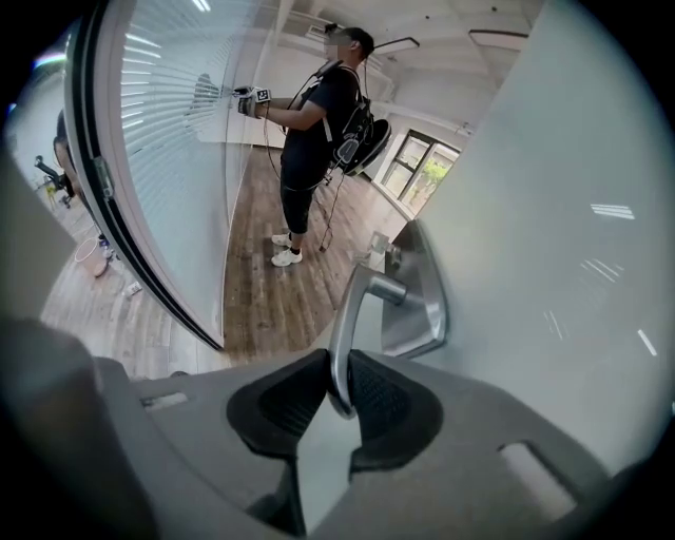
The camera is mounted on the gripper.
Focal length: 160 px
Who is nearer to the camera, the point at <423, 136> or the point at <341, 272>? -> The point at <341, 272>.
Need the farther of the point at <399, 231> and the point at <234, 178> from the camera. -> The point at <399, 231>.
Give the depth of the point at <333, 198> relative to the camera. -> 2.59 m.
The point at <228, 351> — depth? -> 0.81 m.
